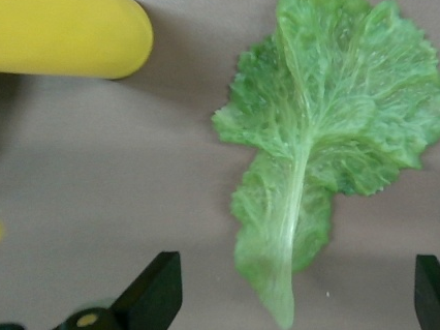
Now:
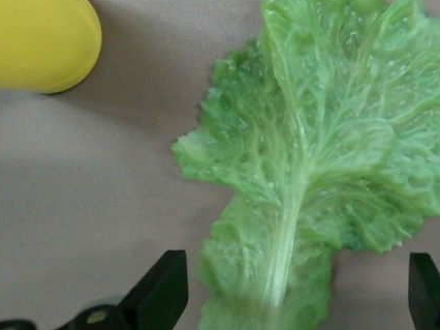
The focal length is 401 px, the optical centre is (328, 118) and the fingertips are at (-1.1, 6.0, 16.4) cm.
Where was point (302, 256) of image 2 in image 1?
[309, 196]
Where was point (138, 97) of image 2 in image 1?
[182, 81]
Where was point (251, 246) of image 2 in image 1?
[272, 189]
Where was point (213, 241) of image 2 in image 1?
[244, 187]
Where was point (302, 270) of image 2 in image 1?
[309, 207]
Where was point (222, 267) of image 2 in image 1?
[251, 205]
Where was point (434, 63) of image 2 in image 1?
[406, 53]
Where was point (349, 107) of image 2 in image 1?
[342, 87]
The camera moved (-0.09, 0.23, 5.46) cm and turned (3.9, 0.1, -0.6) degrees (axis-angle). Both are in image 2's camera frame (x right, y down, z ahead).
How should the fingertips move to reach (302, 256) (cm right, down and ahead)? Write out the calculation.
Match in image 1: (309, 196)
Lens distortion: small
Without the rotation = (309, 196) rotated by (-3.9, -0.1, 0.6) degrees = (307, 225)
Parallax in y = 225 − 256 = -31 px
Pixels from centre = 225 − 118 = 107 px
Depth = (focal length × move down − pixels from centre × move ahead) / parallax = (401 × 0.23 − 107 × 5.46) / (-31) = (92.23 − 584.22) / (-31) = -491.99 / (-31) = 15.9 cm
Right of the camera = (x − centre x) × depth / focal length = (302 − 328) × 15.9 / 401 = -1.0 cm
Down from the camera = (y − centre y) × depth / focal length = (256 − 118) × 15.9 / 401 = 5.5 cm
Offset = (right, down, depth) − fingertips = (-1.0, 5.5, 15.9) − (-1.1, 6.0, 16.4) = (0.1, -0.5, -0.5) cm
Would closing now pinch that exact spot? yes
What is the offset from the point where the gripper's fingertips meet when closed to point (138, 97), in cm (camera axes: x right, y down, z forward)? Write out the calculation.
Match in image 1: (182, 81)
Lens distortion: small
Without the rotation = (182, 81) rotated by (-3.9, -0.1, 0.6) degrees = (182, 107)
Parallax in x = 182 − 138 = 44 px
Pixels from centre = 182 − 328 = -146 px
Depth = (focal length × move right − pixels from centre × move ahead) / parallax = (401 × (-0.09) − (-146) × 5.46) / 44 = (-36.09 − (-797.16)) / 44 = 761.07 / 44 = 17.3 cm
Right of the camera = (x − centre x) × depth / focal length = (138 − 328) × 17.3 / 401 = -8.2 cm
Down from the camera = (y − centre y) × depth / focal length = (97 − 118) × 17.3 / 401 = -0.9 cm
Offset = (right, down, depth) − fingertips = (-8.2, -0.9, 17.3) − (-1.1, 6.0, 16.4) = (-7.1, -6.9, 0.9) cm
Would closing now pinch that exact spot? no
